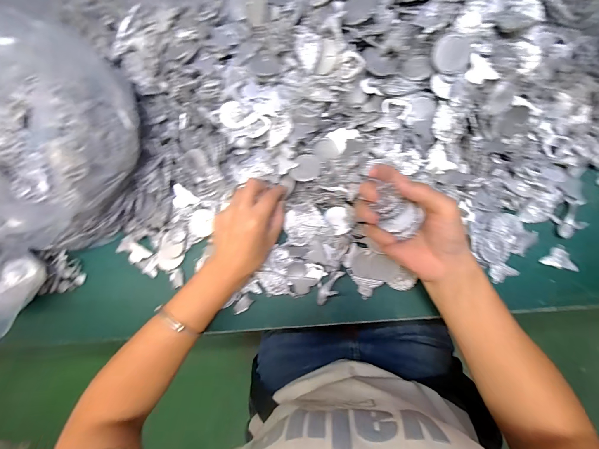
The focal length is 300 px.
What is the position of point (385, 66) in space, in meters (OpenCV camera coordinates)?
(0.100, -0.184, 0.353)

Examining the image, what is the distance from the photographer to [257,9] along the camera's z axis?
14.07 inches

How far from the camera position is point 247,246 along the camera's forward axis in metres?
0.34

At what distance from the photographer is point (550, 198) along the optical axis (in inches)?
14.39

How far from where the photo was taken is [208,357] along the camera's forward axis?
51.70 inches

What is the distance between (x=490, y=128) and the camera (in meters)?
0.38

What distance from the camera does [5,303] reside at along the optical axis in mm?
400

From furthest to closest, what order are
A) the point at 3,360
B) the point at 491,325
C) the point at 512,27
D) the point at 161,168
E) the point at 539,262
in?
1. the point at 3,360
2. the point at 161,168
3. the point at 539,262
4. the point at 512,27
5. the point at 491,325

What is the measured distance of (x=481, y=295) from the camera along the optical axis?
0.949ft

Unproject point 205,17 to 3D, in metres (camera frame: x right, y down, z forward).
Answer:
(-0.117, -0.258, 0.378)

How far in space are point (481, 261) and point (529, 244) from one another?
60 millimetres

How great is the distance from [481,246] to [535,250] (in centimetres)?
6.8

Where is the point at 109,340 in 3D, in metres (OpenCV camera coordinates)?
(-0.260, 0.159, 0.416)

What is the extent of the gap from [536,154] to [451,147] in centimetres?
11.1

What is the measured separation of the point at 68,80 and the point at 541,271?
604 mm

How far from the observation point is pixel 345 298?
390 mm

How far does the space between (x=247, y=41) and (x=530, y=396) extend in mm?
482

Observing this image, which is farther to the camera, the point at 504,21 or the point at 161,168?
the point at 161,168

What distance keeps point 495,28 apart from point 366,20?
13.8 cm

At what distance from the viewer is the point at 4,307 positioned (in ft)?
1.31

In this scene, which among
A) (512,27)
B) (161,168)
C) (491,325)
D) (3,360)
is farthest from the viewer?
(3,360)

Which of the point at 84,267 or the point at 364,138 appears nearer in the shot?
the point at 364,138

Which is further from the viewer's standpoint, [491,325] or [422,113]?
[422,113]
